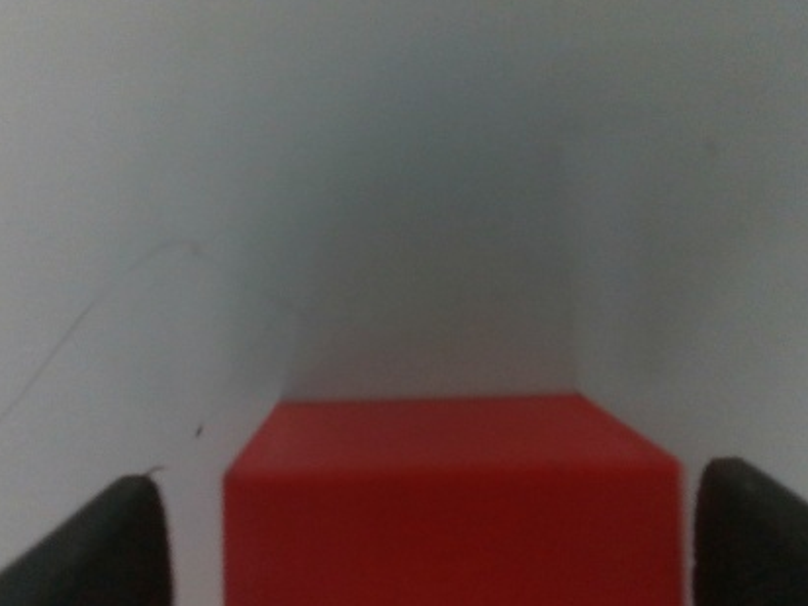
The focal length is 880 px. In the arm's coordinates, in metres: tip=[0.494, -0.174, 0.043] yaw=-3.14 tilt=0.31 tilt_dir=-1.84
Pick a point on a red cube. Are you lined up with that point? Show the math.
Red cube: at (450, 528)
Where the gripper would land: (429, 537)
Offset right in the picture ≈ 0.001 m
Offset up in the picture ≈ 0.004 m
Picture right, in the arm's axes = (cos(yaw), sin(yaw)) = (cos(-3.14), sin(-3.14)) = (-1.000, -0.002)
Picture up, in the arm's axes = (-sin(yaw), cos(yaw)) = (0.002, -1.000)
Move = offset right × picture right + offset up × picture up = 0.001 × (-1.000, -0.002) + 0.004 × (0.002, -1.000) = (-0.001, -0.004) m
Target = tip + move = (0.494, -0.174) + (-0.001, -0.004) = (0.493, -0.178) m
Distance to move = √((-0.001)² + (-0.004)²) = 0.004 m
Lined up (within 0.02 m)? 0.004 < 0.02, so yes
